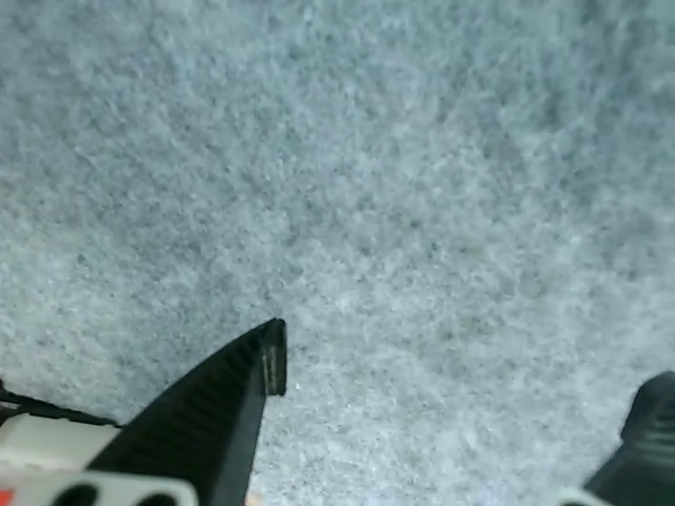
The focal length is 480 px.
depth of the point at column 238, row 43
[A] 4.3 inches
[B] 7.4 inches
A
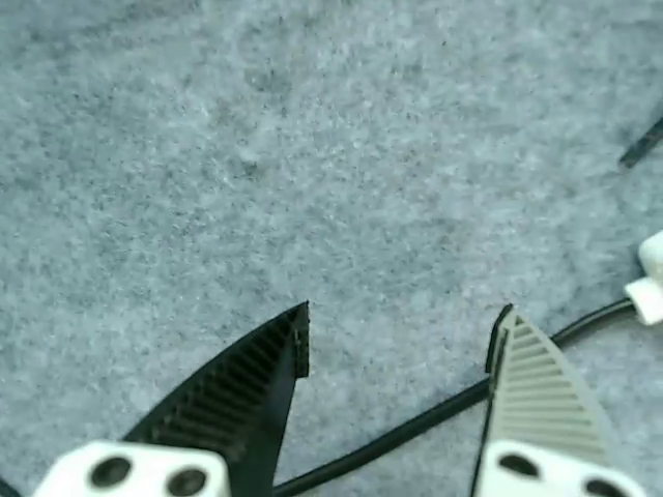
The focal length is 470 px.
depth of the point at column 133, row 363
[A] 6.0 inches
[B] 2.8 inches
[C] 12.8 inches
A
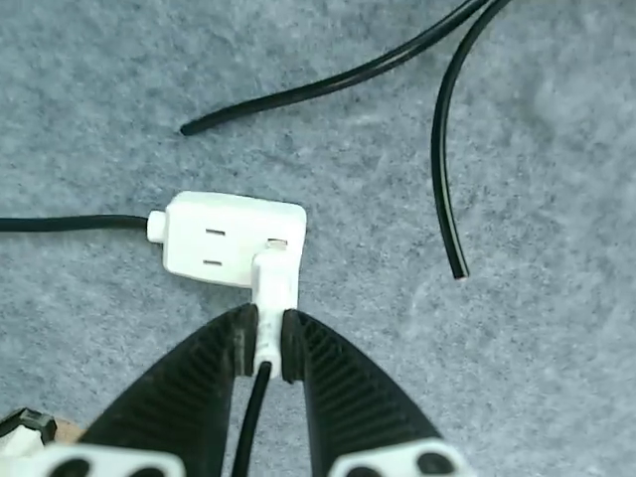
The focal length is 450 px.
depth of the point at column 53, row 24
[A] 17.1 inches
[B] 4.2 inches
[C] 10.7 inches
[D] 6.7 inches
D
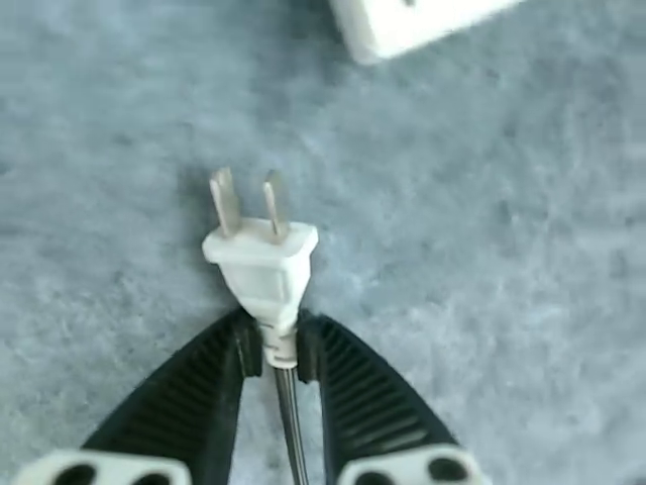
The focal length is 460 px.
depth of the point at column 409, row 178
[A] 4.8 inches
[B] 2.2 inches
A
